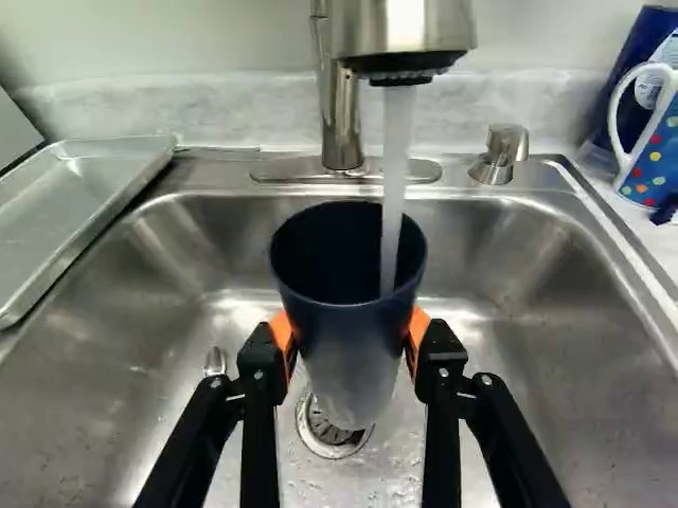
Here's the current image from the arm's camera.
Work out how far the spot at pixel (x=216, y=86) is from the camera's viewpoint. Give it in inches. around 13.8 in
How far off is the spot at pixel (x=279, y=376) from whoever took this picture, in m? around 0.132 m
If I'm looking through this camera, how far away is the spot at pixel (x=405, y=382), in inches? around 14.6 in
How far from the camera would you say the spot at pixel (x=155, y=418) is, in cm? around 33.4 cm
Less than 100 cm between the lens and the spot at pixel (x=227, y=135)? yes
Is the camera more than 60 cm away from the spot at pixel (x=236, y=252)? no
